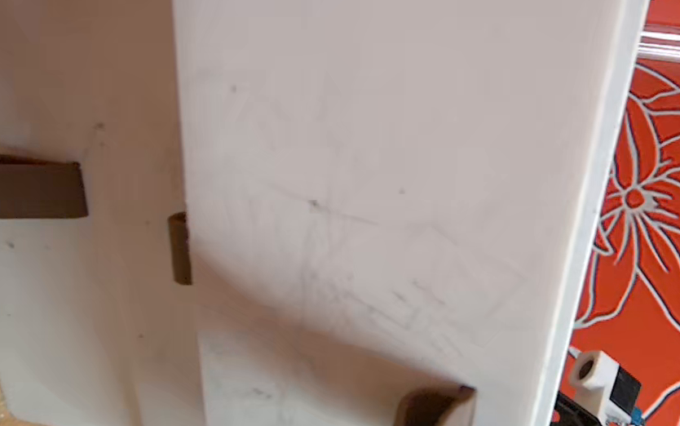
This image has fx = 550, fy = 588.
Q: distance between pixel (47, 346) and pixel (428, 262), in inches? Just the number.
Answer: 8.3
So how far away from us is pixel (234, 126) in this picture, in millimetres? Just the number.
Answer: 97
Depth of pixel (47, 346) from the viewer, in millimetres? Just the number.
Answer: 248
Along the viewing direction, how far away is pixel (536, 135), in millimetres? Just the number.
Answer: 82
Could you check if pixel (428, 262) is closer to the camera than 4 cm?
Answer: No.
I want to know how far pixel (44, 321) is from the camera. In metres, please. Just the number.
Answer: 0.242
